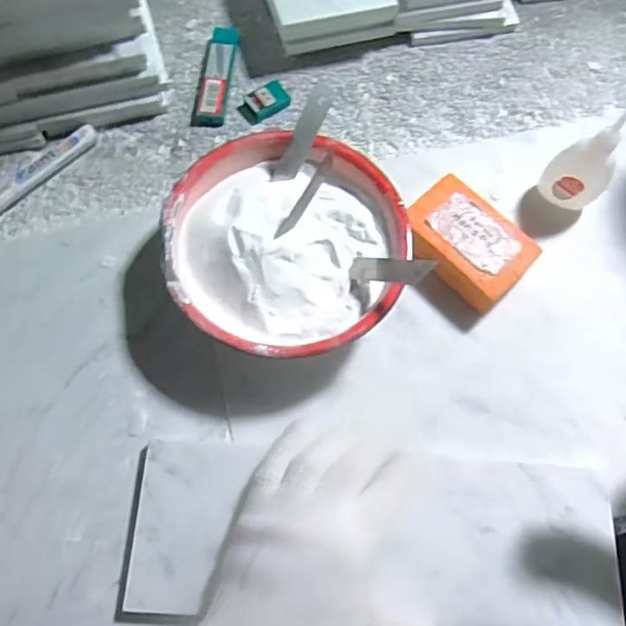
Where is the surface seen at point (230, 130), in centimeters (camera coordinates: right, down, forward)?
(-7.0, -15.4, 48.3)

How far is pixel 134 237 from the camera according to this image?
43.8 cm

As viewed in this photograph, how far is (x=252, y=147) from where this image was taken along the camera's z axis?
0.413 metres

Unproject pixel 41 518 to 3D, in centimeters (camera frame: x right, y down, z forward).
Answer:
(-17.3, 13.1, 36.3)

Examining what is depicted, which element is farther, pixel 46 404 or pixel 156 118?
pixel 156 118

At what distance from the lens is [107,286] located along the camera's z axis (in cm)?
42.1

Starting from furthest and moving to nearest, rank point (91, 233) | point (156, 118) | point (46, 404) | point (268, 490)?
1. point (156, 118)
2. point (91, 233)
3. point (46, 404)
4. point (268, 490)

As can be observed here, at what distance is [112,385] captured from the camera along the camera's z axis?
0.395 m

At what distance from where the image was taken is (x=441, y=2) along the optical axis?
51.3cm

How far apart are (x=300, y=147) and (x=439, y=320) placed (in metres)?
0.162

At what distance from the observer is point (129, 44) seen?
0.439 metres

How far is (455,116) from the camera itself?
0.500 metres

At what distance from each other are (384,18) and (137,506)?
43.6 cm

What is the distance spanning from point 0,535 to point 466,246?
364 mm

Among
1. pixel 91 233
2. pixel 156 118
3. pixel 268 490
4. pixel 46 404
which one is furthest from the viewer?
pixel 156 118

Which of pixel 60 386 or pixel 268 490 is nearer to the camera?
pixel 268 490

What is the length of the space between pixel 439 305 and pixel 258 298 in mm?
139

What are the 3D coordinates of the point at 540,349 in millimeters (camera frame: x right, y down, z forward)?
(168, 27, 421)

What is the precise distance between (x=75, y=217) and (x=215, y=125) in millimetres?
139

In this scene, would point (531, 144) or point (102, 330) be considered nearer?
point (102, 330)

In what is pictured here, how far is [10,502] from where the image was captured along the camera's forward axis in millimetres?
364

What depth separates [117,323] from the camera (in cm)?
41.1

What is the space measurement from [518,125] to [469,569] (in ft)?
1.194
